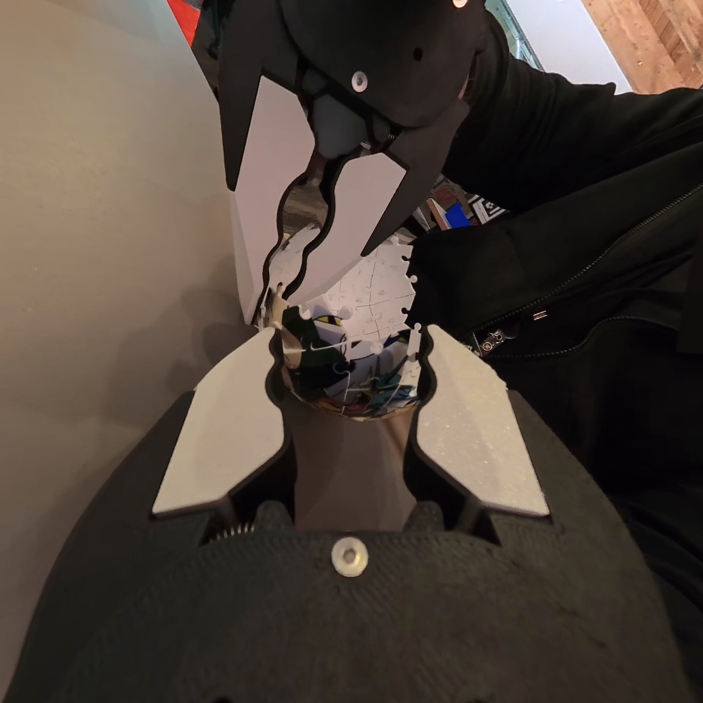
Q: Does pixel column 459, row 301 lie farther from the camera than pixel column 438, row 198?
A) Yes
B) No
A: B
Q: Depth comparison between pixel column 332, row 34 and pixel column 581, row 169: which is farther?
A) pixel column 581, row 169
B) pixel column 332, row 34
A: A
Q: i need the depth for pixel column 299, row 69
A) 11 cm
B) 19 cm
A: A
